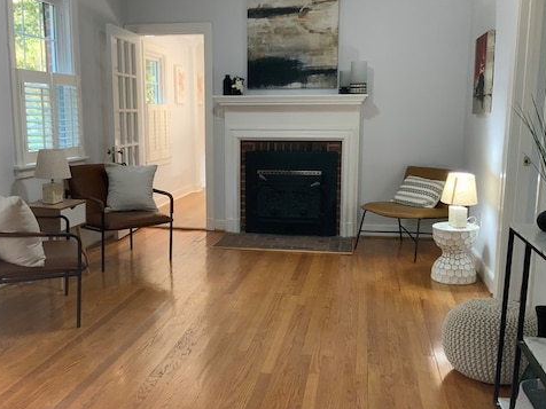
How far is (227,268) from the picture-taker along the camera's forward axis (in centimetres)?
471

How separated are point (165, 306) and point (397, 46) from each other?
3.50 metres

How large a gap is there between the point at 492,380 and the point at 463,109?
11.6 ft

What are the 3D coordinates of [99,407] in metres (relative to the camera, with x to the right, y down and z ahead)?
(-0.74, 0.87, 2.45)

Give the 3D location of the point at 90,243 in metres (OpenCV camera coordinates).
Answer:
(-1.70, 0.36, 5.37)

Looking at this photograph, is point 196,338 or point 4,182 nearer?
point 196,338

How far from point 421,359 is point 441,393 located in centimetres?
38

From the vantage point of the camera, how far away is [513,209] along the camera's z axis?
12.9ft

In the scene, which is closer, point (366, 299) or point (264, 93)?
point (366, 299)

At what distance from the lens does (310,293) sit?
161 inches

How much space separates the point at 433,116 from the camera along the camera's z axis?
5773 mm

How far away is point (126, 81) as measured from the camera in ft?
18.5

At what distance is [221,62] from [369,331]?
3.53 m

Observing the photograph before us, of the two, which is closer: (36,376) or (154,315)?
(36,376)

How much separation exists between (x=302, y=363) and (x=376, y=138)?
11.2 feet

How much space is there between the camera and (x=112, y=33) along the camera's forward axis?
530cm

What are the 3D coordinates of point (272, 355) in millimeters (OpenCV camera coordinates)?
(-4, 788, 3031)

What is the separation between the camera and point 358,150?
19.1 feet

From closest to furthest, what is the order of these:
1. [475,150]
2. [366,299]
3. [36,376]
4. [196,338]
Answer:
[36,376]
[196,338]
[366,299]
[475,150]

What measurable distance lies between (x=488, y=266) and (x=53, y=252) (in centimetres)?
303

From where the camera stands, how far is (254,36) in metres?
5.85

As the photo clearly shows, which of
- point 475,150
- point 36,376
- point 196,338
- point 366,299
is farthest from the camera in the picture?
point 475,150

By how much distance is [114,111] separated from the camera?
17.6 feet
